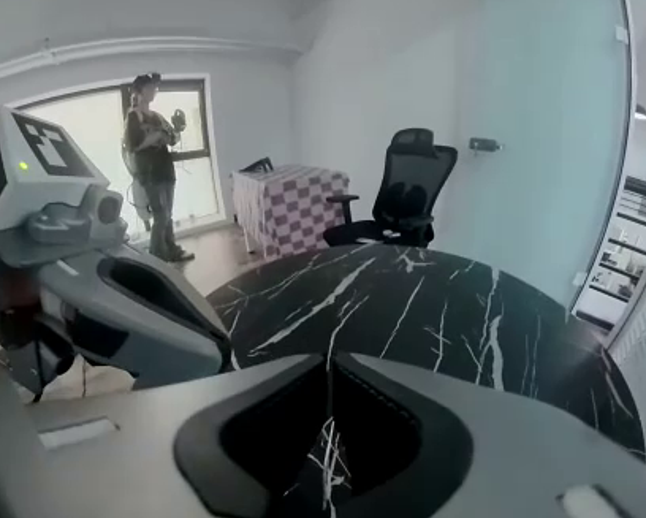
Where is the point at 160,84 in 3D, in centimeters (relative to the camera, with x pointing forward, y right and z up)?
(203.2, -191.5, 195.7)

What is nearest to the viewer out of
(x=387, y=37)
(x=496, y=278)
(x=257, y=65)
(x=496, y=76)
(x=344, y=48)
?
(x=496, y=278)

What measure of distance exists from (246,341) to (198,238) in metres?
2.786

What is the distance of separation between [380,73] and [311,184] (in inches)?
49.16

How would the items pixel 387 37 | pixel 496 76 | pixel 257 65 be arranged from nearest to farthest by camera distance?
pixel 496 76 < pixel 387 37 < pixel 257 65

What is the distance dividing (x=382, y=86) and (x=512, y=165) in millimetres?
1252

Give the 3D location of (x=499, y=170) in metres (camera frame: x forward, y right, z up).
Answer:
(1.237, 1.135, 0.552)

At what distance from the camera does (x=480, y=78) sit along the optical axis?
1.098 metres

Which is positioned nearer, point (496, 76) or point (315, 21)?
point (496, 76)

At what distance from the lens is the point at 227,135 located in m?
2.586

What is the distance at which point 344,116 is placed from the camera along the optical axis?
7.025 feet

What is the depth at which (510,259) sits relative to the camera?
1.349 m

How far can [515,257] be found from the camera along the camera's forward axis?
52.07 inches

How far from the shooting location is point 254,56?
229.6cm

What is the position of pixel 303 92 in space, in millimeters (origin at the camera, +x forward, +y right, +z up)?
(2505, -261, 2026)

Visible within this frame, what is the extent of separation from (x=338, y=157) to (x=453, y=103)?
1.312 meters

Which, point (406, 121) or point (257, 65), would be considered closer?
point (406, 121)

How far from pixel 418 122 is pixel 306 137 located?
1548 millimetres

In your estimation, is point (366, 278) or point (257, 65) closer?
point (366, 278)

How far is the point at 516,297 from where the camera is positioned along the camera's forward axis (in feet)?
1.400

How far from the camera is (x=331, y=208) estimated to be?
1664mm

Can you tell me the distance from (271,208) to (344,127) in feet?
4.531

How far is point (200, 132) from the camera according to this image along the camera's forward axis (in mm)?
2570
